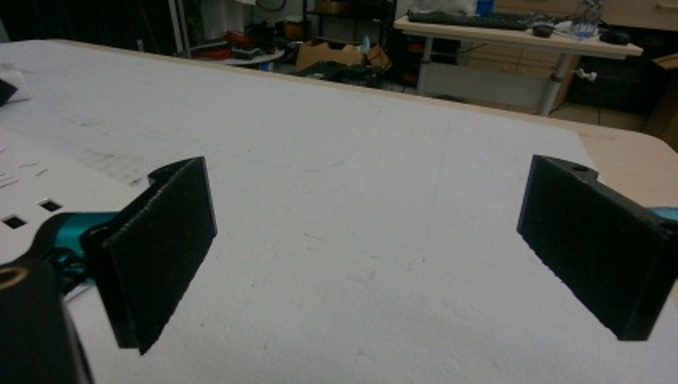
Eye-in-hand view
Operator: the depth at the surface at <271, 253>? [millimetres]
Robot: 182 millimetres
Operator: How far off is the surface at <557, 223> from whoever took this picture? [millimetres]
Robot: 86 millimetres
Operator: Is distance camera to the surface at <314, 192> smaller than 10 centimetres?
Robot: no
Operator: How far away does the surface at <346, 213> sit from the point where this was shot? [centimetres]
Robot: 21.5 centimetres
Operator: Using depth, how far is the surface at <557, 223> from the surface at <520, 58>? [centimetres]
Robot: 228.0 centimetres
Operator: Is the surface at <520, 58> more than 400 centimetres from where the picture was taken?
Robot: no
